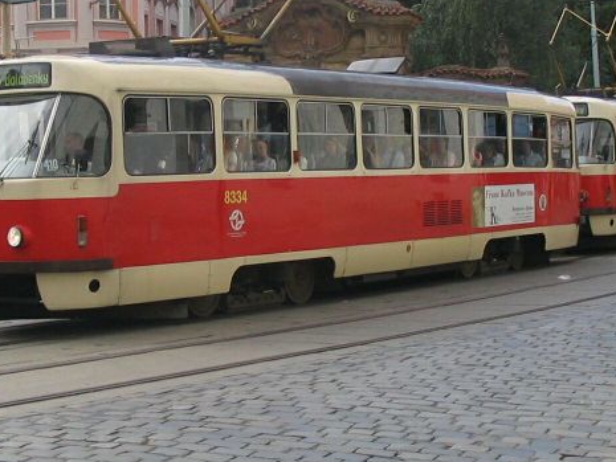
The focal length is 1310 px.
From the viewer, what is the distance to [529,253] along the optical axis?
77.3 ft

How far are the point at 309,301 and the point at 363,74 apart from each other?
3.00 metres

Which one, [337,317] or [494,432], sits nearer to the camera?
[494,432]

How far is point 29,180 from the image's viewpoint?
1236 cm

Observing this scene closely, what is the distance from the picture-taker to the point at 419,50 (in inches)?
1696

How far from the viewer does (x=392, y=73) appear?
19882mm

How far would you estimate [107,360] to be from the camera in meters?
11.0

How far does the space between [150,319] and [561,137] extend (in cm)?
1048

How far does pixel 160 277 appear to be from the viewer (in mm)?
13285

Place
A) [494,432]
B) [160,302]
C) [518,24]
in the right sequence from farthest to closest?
[518,24], [160,302], [494,432]

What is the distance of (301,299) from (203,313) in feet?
6.03

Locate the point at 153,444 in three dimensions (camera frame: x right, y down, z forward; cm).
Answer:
(-86, 118, 734)

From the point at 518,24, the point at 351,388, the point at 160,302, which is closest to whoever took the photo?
the point at 351,388

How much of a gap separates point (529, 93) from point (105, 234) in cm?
1109

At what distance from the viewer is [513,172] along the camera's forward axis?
816 inches

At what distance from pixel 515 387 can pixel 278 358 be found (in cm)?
240

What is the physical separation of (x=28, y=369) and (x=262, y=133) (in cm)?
519

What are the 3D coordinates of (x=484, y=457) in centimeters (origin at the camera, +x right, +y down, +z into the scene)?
(92, 119, 705)

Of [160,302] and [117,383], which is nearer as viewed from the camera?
[117,383]

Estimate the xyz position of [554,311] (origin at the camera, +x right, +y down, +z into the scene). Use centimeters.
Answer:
(262, 85, 1424)

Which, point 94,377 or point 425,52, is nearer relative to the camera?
point 94,377

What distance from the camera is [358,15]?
3336 cm

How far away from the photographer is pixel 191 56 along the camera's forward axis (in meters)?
16.3
